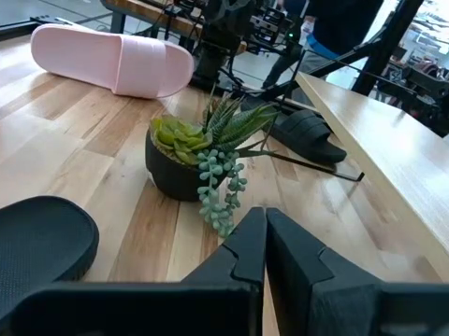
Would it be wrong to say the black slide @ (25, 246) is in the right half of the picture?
Yes.
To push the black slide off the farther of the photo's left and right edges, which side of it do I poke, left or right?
Left.
